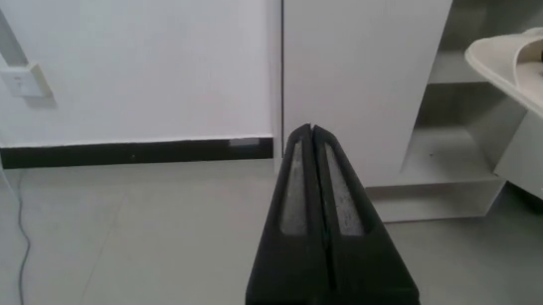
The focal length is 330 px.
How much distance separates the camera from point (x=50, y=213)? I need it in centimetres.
70.8 centimetres or so.

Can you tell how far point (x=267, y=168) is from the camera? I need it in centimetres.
78.7 centimetres, roughly.

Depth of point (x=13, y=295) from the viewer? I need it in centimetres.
Maybe 58.9 centimetres.

